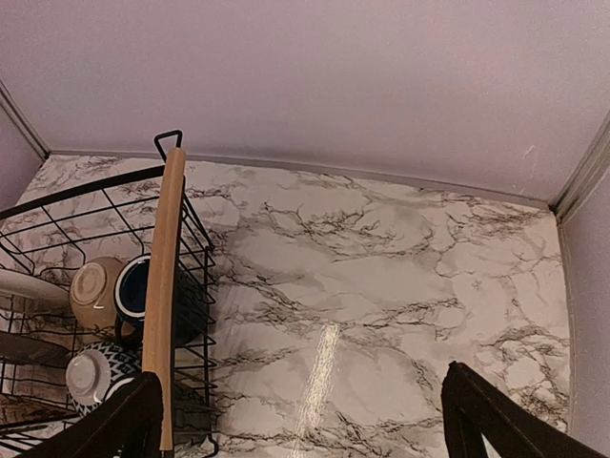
the spot at (311, 135) depth estimate - 19 inches.
the spot at (294, 88) depth value - 17 inches.
distance camera to the spot at (345, 333) - 15 inches.
which farther the spot at (253, 322) or the spot at (175, 154) - The spot at (253, 322).
the spot at (62, 114) camera depth - 23 inches.
the spot at (236, 94) depth value - 18 inches.
